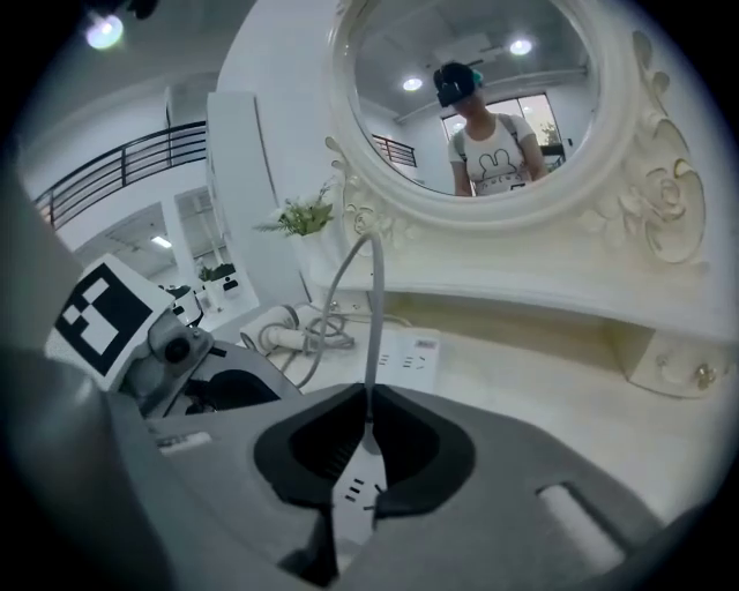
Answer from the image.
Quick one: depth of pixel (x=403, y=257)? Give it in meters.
0.348 m
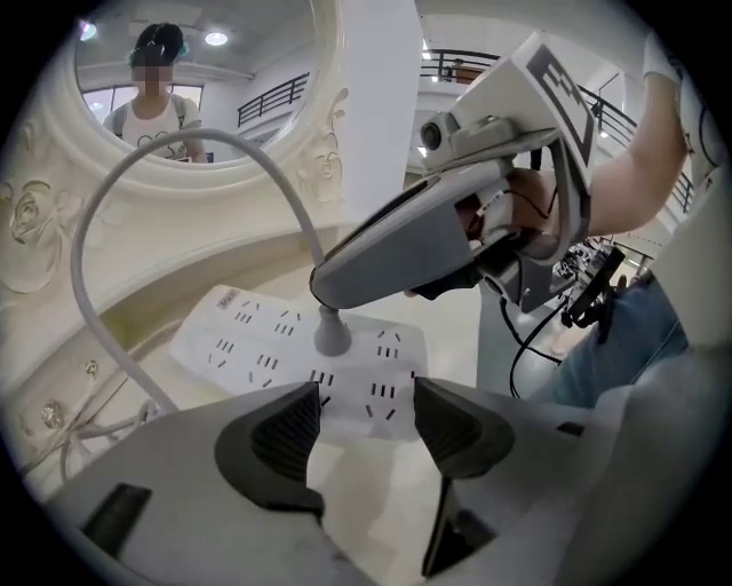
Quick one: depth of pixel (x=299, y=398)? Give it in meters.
0.069 m
